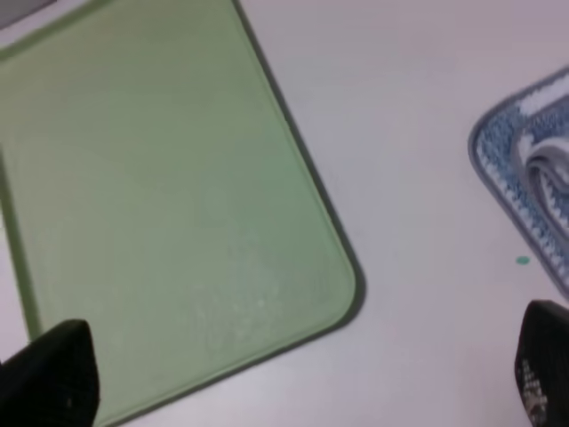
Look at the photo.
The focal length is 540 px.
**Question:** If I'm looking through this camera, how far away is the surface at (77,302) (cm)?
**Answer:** 46.0

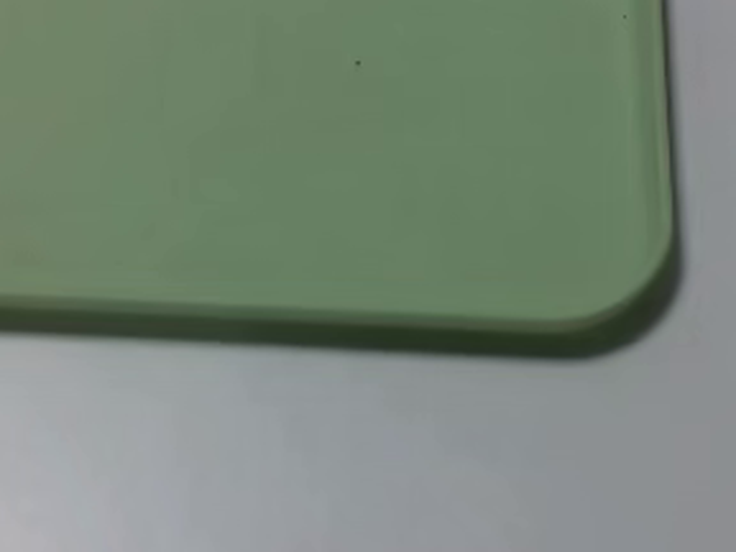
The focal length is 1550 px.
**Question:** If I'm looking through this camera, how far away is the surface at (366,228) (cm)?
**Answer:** 41.4

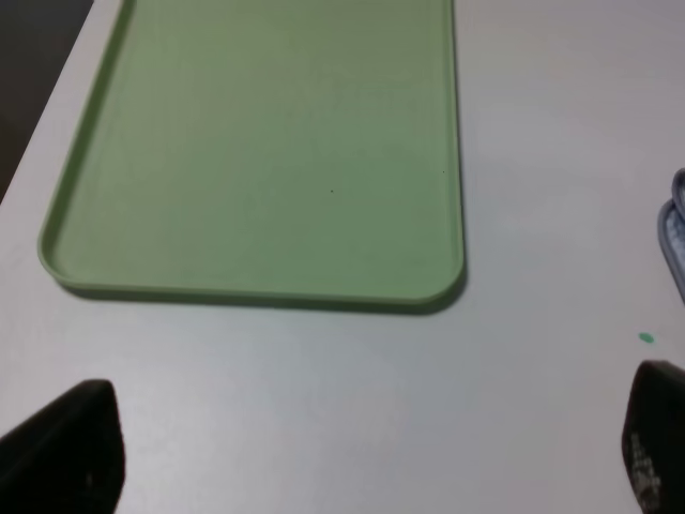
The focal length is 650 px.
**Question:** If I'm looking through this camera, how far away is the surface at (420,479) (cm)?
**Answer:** 34.6

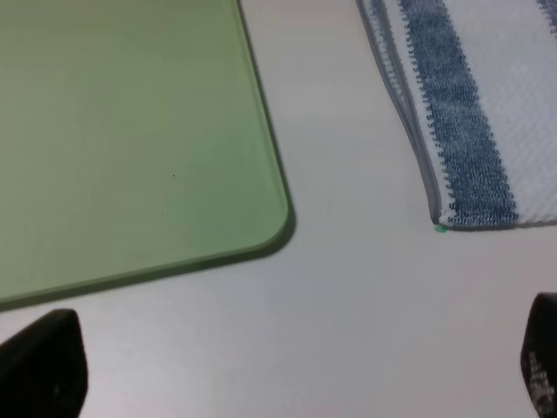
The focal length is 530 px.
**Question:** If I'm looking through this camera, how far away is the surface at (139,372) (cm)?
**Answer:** 35.5

